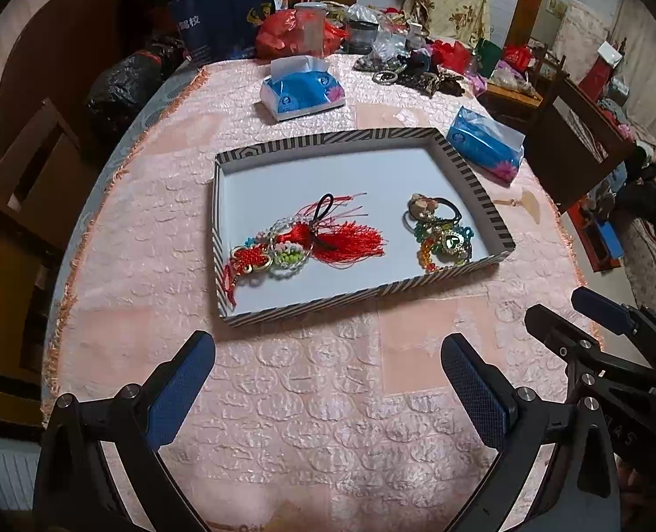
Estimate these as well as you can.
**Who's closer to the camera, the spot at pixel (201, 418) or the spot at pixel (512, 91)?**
The spot at pixel (201, 418)

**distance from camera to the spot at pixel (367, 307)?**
268 mm

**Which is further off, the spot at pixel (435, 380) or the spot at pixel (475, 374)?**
The spot at pixel (435, 380)

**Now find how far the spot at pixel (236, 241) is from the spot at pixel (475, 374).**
274 mm

